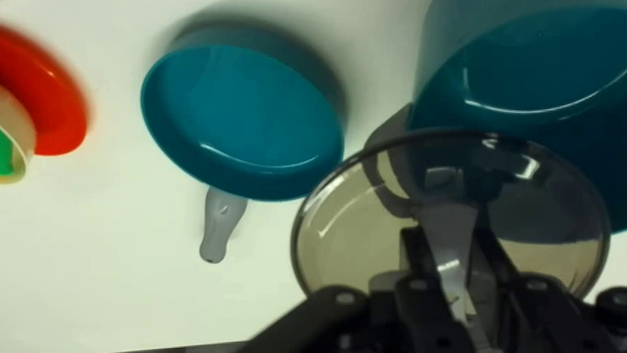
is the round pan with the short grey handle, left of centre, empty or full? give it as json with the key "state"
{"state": "empty"}
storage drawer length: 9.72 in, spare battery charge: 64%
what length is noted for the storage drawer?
the storage drawer's length is noted as 9.72 in.
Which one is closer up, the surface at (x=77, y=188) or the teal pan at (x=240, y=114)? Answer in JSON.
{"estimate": "teal pan at (x=240, y=114)"}
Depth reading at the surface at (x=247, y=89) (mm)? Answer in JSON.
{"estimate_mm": 298}
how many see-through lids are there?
there's one see-through lid.
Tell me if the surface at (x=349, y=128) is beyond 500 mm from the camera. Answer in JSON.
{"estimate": false}
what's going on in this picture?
a dark gripper is at a see-through lid over a white surface, with blue-green cookware nearby and a red dish and a cream cup at the left edge.
